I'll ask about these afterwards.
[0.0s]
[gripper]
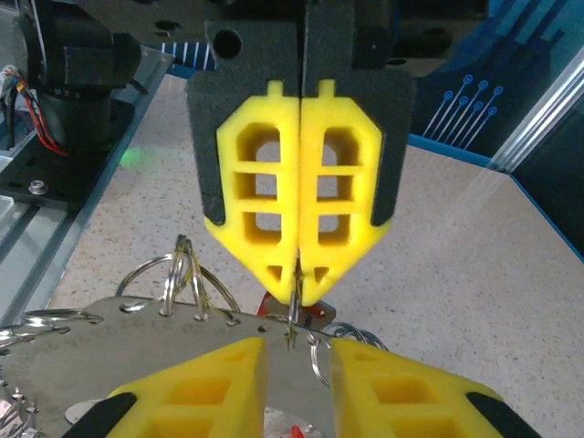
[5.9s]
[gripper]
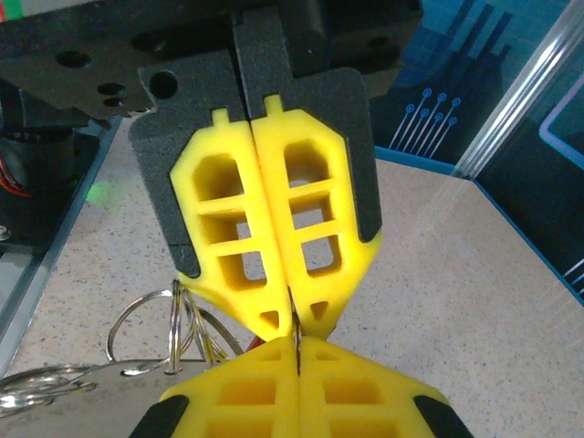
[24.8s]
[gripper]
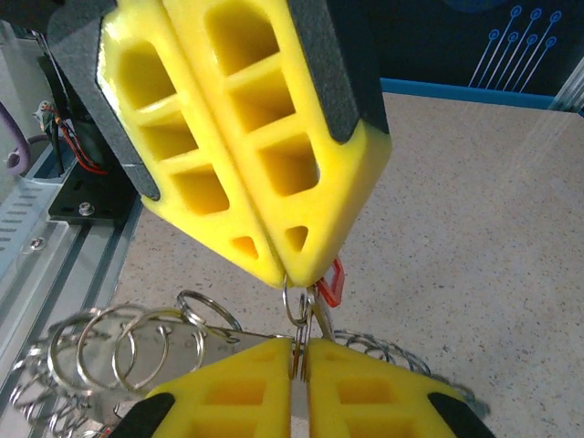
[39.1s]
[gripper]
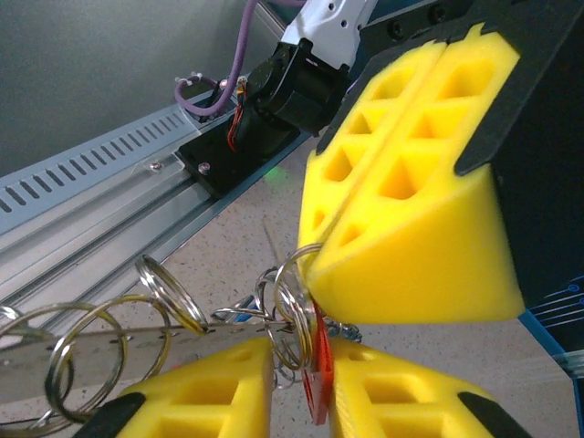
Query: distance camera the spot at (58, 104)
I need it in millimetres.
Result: Around 332 millimeters
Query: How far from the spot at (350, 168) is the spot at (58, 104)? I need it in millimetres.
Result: Around 349 millimeters
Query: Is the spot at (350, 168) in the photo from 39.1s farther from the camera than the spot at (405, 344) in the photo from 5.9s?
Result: No
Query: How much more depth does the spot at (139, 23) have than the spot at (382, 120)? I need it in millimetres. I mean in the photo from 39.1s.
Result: Around 355 millimeters
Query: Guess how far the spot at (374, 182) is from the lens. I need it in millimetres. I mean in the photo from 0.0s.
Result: Around 92 millimeters
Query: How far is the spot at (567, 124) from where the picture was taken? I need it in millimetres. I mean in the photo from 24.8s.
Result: Around 621 millimeters
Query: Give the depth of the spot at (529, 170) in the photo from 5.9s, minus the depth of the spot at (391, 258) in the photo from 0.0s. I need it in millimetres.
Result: 293 millimeters
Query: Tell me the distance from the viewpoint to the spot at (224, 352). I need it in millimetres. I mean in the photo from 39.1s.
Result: Around 82 millimeters
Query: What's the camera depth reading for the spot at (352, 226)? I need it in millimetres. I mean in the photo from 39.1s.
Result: Around 73 millimeters
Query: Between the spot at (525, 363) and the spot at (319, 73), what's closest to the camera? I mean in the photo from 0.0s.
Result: The spot at (319, 73)
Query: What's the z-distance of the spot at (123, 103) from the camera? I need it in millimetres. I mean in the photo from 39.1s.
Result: Around 374 millimeters
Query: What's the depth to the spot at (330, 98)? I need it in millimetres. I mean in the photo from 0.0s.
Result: Around 82 millimeters
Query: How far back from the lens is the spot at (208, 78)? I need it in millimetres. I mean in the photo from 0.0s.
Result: Around 81 millimeters
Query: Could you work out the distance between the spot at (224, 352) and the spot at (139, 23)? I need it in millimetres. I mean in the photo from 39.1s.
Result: Around 487 millimeters
